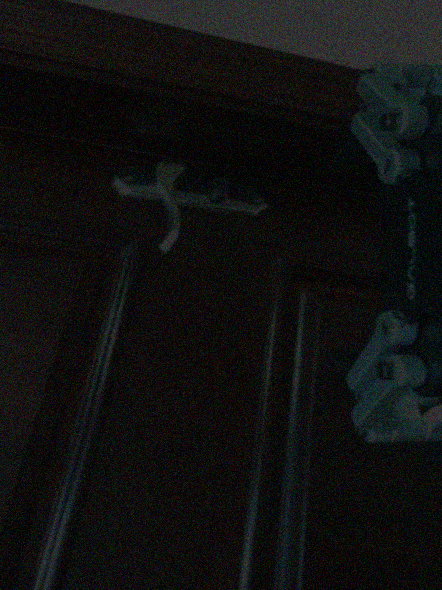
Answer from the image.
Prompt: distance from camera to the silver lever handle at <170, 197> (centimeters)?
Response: 41.2 cm.

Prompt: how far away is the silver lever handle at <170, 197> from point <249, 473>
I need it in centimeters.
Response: 30.0 cm.

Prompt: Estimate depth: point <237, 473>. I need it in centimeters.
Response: 38.6 cm.

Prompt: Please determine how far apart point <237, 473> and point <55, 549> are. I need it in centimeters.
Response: 14.0 cm.

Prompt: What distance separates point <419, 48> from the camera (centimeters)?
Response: 48.4 cm.

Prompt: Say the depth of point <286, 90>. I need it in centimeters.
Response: 39.7 cm.

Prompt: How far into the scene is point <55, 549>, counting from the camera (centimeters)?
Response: 33.9 cm.

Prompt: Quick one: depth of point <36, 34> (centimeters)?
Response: 36.3 cm.

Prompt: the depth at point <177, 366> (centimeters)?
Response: 40.6 cm.

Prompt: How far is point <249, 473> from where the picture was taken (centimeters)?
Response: 38.8 cm.

